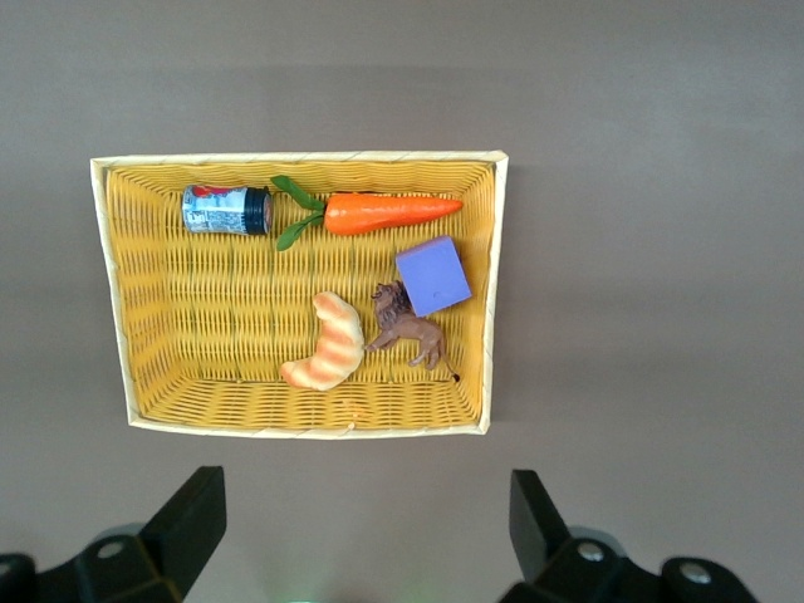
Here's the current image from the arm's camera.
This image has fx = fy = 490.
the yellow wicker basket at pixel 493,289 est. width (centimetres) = 37.8
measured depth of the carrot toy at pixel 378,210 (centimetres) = 49.3
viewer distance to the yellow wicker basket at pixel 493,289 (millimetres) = 475
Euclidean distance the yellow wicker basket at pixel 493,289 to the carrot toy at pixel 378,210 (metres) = 0.139
